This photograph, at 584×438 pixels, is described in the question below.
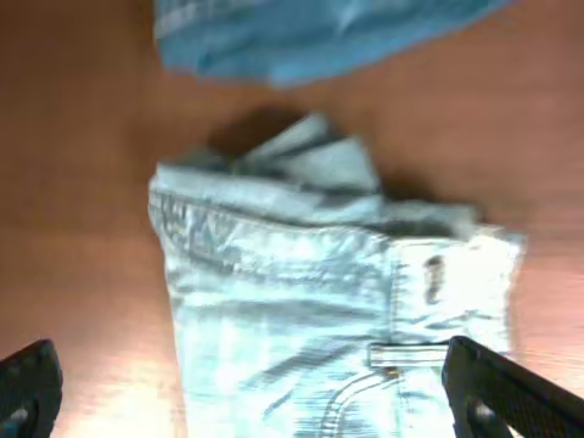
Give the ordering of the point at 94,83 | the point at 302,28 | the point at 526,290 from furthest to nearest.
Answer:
the point at 94,83 > the point at 526,290 > the point at 302,28

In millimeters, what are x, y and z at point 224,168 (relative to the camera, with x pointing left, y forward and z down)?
(47, 272, -35)

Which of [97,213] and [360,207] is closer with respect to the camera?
[360,207]

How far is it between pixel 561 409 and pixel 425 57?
0.848 ft

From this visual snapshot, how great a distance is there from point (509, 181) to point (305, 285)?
5.94 inches

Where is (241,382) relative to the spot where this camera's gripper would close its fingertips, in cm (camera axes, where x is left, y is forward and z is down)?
(2.5, 16.9, 7.7)

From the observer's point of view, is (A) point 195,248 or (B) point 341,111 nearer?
(A) point 195,248

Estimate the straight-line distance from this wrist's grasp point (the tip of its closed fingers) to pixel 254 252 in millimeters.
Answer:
160

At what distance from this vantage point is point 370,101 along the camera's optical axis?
0.282 m

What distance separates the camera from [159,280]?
11.90 inches

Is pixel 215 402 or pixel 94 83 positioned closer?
pixel 215 402

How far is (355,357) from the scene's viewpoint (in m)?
0.254

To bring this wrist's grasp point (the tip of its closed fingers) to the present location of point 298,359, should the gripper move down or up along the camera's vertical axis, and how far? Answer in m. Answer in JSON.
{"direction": "down", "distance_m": 0.057}

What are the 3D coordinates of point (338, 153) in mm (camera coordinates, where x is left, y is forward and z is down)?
(-31, 275, -44)

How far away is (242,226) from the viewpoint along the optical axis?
25.2 cm

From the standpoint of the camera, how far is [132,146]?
0.304 metres

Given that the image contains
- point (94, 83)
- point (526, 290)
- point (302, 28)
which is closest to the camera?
point (302, 28)

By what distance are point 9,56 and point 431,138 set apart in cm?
35.0

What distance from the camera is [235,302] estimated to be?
0.259 metres

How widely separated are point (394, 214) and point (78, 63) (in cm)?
27.6

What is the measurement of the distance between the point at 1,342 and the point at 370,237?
319 millimetres

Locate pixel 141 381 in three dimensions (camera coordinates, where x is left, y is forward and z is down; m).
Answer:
(0.120, 0.304, 0.130)

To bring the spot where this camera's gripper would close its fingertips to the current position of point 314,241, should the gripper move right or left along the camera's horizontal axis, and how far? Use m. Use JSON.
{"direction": "right", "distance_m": 0.023}

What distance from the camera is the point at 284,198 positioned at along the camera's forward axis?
256 millimetres

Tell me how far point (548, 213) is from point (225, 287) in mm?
216

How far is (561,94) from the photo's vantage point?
26.9 centimetres

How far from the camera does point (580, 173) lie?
10.56 inches
